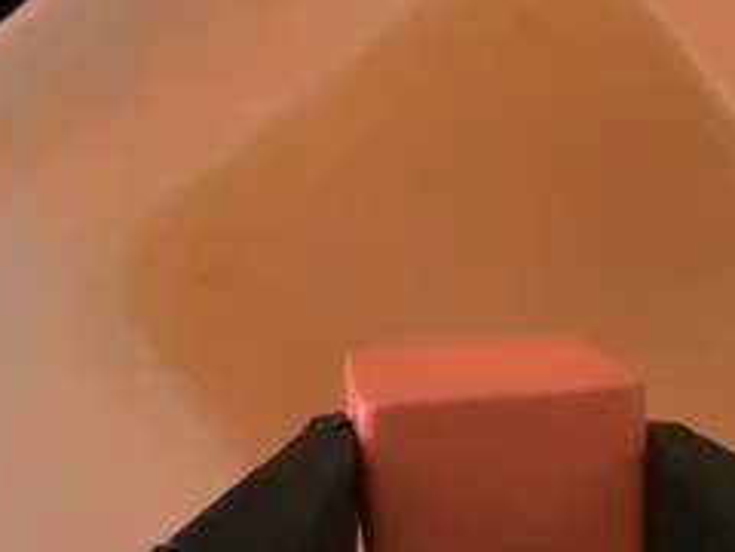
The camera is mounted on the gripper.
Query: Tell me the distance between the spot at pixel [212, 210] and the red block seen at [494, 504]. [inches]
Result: About 4.1 in.
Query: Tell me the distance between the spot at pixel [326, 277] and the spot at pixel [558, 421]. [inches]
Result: About 3.6 in.
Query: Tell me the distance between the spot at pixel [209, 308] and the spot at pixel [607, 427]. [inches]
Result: About 4.1 in.
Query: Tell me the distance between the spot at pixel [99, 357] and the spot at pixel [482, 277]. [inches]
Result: About 2.9 in.
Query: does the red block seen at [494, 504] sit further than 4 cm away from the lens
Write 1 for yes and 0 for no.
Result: 1
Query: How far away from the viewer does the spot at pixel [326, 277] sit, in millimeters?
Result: Around 181 mm.
